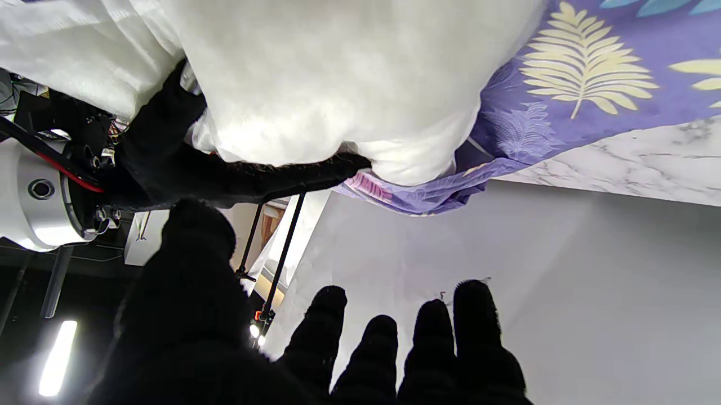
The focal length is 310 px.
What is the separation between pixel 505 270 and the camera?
468mm

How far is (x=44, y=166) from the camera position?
188 mm

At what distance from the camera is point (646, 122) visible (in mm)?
188

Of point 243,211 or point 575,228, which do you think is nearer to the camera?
point 575,228

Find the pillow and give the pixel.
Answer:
(338, 73)

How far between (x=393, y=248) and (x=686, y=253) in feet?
1.403

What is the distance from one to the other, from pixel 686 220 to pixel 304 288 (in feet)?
2.566

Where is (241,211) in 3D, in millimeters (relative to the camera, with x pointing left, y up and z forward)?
(602, 20, 1655)

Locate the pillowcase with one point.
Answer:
(562, 95)

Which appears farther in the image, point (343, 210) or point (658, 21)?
point (343, 210)

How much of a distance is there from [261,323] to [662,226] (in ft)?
3.331

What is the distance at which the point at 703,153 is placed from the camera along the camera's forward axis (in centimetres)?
22.7

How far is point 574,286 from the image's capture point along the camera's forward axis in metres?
0.401

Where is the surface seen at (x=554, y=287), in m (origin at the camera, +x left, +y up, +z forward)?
(-0.273, -0.099, 0.417)

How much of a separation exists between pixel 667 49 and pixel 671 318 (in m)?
0.329

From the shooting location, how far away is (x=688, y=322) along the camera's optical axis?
0.317 meters

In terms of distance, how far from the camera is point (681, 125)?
0.668ft

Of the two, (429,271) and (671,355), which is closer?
(671,355)

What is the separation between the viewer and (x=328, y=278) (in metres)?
0.809
